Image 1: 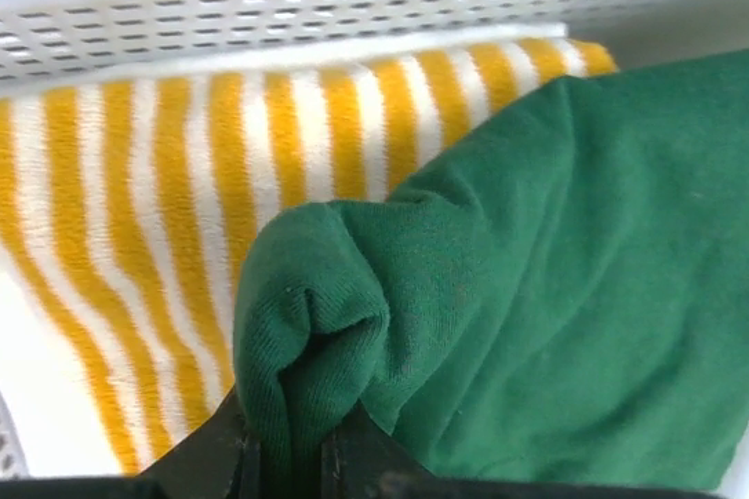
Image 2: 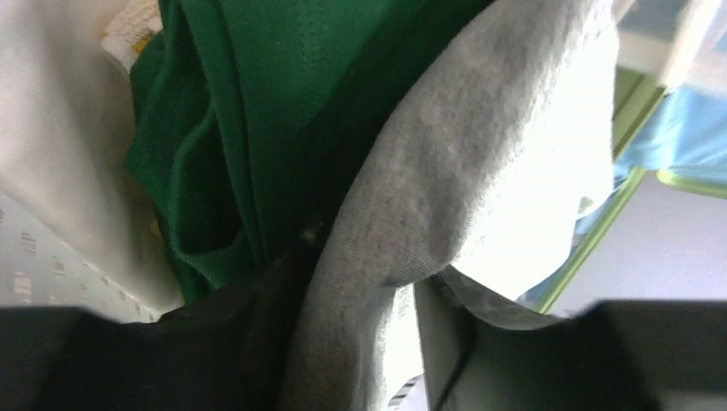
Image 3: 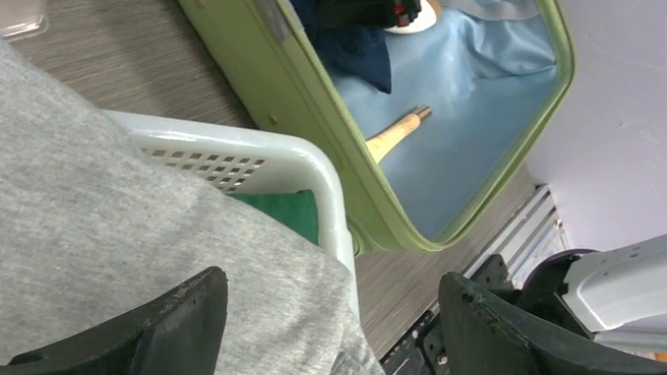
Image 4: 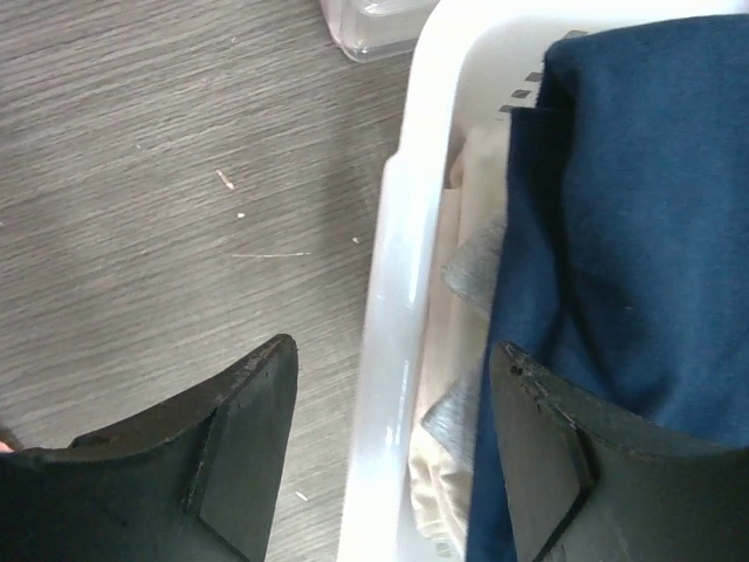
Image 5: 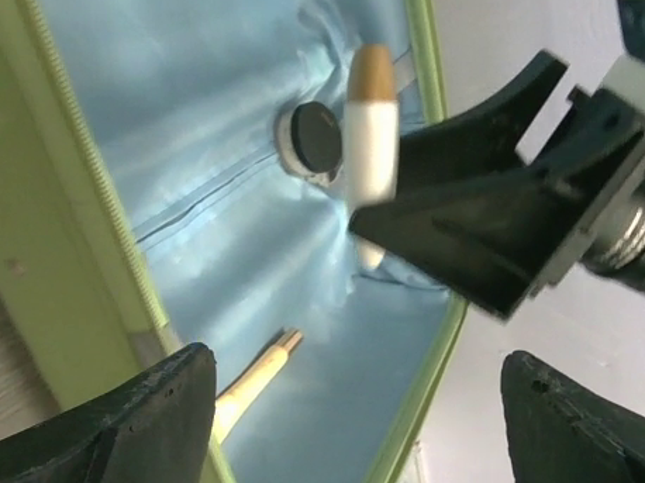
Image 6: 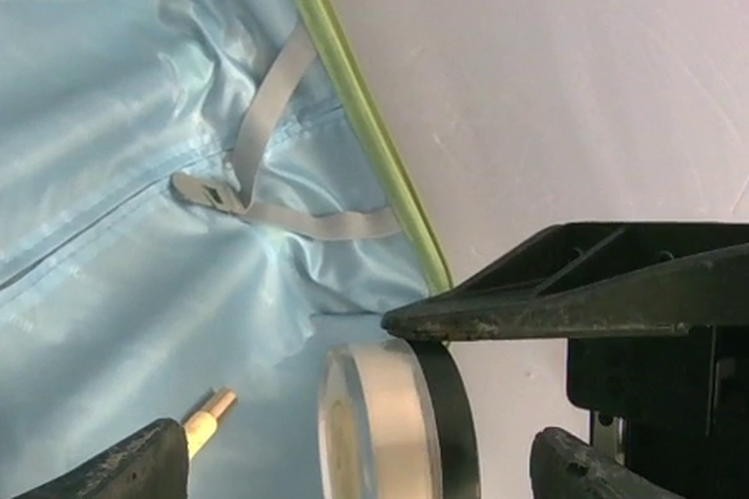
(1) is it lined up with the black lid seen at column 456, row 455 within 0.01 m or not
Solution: nope
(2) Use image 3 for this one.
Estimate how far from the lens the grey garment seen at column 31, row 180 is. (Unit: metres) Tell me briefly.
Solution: Approximately 0.160 m.
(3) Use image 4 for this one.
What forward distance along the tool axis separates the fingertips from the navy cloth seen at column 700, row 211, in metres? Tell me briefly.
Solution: 0.012 m more.
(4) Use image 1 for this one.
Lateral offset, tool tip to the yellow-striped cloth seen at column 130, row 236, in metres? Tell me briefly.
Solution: 0.051 m to the left, more or less.
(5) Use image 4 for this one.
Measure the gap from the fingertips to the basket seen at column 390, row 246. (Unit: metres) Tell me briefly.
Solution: My estimate: 0.029 m.
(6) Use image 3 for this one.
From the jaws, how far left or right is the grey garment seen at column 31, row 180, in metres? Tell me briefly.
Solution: About 0.110 m to the left.
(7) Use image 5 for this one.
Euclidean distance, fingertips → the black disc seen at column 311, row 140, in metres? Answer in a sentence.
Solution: The fingertips are 0.407 m from the black disc seen at column 311, row 140.
